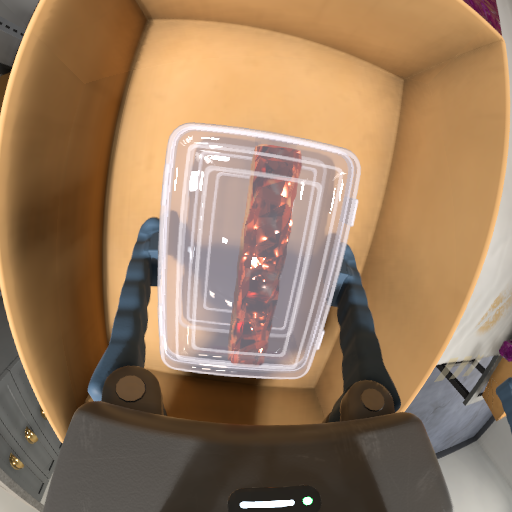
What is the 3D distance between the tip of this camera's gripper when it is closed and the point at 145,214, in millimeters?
88

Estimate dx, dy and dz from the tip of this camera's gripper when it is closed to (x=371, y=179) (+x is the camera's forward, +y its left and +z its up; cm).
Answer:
(1.5, -10.2, 6.0)

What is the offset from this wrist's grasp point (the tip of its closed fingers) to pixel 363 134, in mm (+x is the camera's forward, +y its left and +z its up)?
(3, -94, 95)

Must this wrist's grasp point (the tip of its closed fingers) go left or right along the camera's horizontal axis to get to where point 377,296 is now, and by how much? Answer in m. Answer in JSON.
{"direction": "right", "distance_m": 0.102}

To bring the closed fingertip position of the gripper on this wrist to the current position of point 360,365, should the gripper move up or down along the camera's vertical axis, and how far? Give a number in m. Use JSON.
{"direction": "down", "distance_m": 0.048}

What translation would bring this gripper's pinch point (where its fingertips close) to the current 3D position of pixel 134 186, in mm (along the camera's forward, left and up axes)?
(3, 90, 50)

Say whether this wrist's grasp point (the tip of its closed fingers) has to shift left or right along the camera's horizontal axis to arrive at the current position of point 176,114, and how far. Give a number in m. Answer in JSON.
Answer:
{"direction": "left", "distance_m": 0.055}

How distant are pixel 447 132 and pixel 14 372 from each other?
1077 mm

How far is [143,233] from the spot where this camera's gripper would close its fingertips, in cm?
7.1

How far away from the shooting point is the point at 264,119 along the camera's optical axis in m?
0.17

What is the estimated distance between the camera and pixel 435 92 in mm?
126

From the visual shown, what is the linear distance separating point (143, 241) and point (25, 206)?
0.242 feet

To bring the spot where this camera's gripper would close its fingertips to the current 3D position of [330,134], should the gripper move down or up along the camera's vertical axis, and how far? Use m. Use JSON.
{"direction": "up", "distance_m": 0.091}

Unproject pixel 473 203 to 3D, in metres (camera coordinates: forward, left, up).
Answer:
(0.101, -0.118, 0.029)

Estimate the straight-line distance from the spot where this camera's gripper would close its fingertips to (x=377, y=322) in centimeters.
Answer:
11.4

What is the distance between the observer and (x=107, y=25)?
0.09 meters

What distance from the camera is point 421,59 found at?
0.399ft

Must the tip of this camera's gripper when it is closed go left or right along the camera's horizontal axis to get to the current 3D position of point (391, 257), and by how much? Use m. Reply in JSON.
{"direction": "right", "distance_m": 0.109}

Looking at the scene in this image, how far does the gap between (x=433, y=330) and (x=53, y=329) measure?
23.8 cm

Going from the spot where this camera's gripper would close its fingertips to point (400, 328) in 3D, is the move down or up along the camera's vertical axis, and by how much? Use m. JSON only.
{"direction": "down", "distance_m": 0.054}
